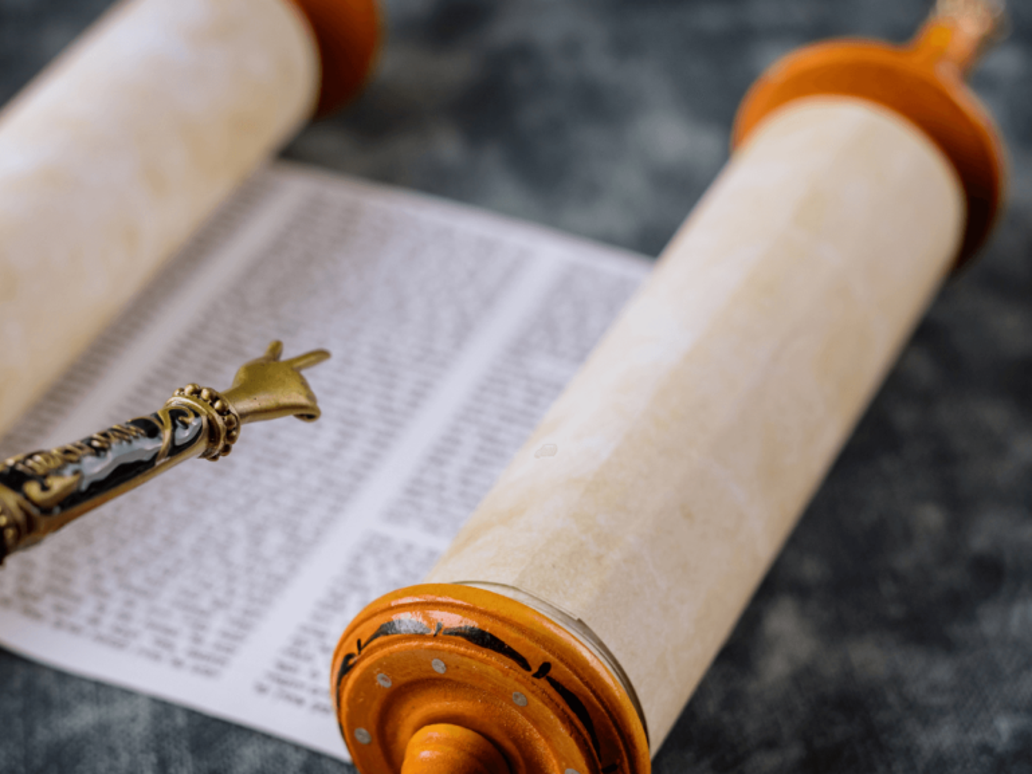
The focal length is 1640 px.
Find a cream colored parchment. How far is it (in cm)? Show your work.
Location: (724, 391)
Edge pixels: (576, 616), (901, 121)
Apparent size = √((901 - 576)² + (616 - 121)²) = 592 px
True size ≈ 12.6 cm
Distance = focal length · true size / apparent size = 1640 · 12.6 / 592 = 34.9 cm
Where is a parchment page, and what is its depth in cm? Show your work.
Location: (297, 490)
Edge pixels: (55, 666), (528, 226)
Apparent size = √((528 - 55)² + (666 - 226)²) = 646 px
True size ≈ 15.8 cm
Distance = focal length · true size / apparent size = 1640 · 15.8 / 646 = 40.1 cm
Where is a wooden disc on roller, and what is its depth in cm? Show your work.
Location: (909, 97)
Edge pixels: (791, 55), (1001, 152)
Apparent size = √((1001 - 791)² + (152 - 55)²) = 231 px
True size ≈ 6.0 cm
Distance = focal length · true size / apparent size = 1640 · 6.0 / 231 = 42.6 cm
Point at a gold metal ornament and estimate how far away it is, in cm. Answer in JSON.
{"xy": [130, 451], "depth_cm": 28.4}
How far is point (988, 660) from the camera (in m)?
0.365
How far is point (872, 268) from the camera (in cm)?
38.0
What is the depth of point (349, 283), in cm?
43.8
